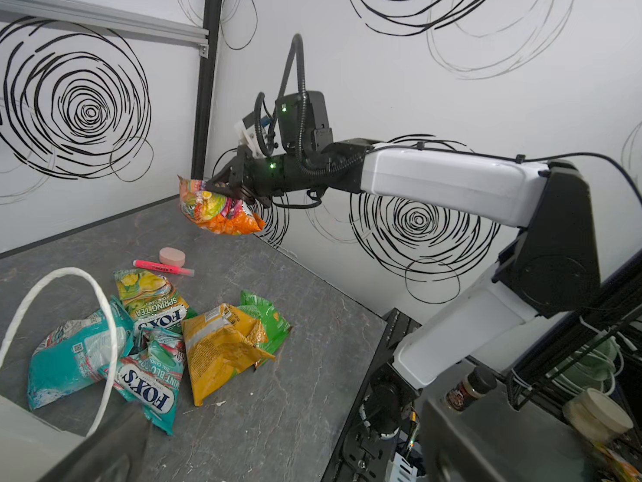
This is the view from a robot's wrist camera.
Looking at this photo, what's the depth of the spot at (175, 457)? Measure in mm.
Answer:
383
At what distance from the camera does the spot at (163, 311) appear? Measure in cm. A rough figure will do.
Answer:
50
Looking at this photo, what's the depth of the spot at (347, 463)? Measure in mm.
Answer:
459
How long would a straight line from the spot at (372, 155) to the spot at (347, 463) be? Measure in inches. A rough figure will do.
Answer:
17
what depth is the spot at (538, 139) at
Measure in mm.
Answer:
569
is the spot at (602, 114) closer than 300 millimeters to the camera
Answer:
No.
